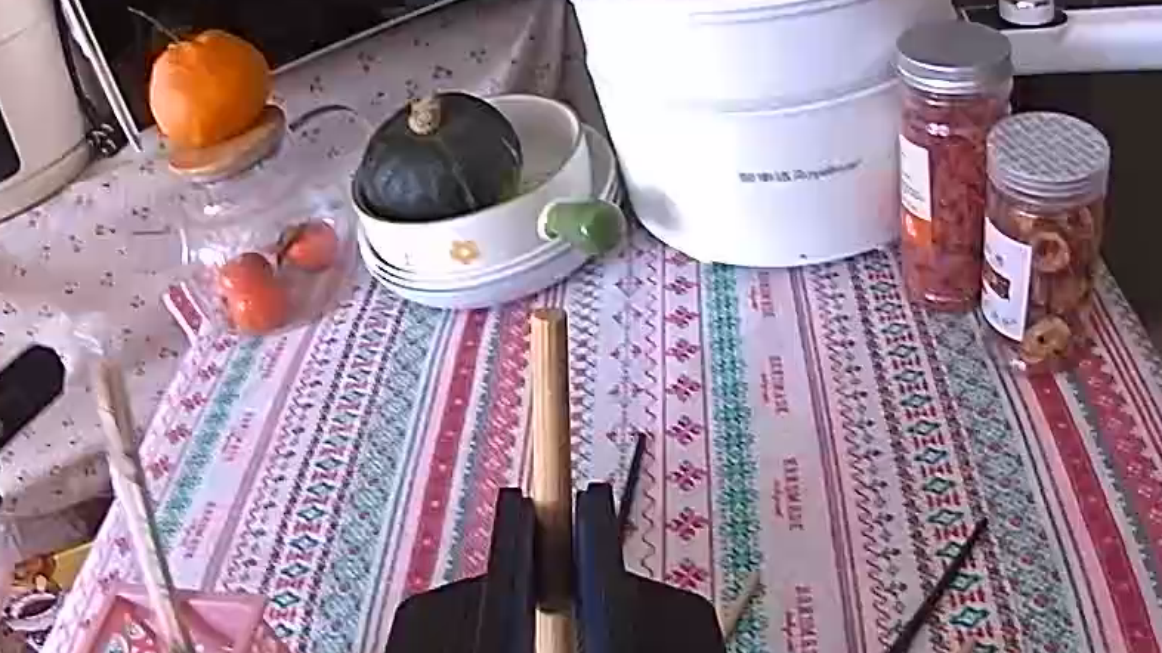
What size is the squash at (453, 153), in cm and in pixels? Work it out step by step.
Physical size ≈ 10.1 cm
Edges: (357, 171), (519, 142)
Size in pixels = √((519 - 357)² + (171 - 142)²) = 165 px
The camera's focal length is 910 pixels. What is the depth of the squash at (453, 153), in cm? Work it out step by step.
Distance from the camera = focal length × physical size / size in pixels = 910 × 10.1 / 165 = 55.7 cm
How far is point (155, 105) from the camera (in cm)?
53.8
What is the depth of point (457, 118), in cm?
54.6
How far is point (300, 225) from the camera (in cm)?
63.3
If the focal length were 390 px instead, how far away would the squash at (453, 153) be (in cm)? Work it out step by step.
Distance from the camera = focal length × physical size / size in pixels = 390 × 10.1 / 165 = 23.9 cm
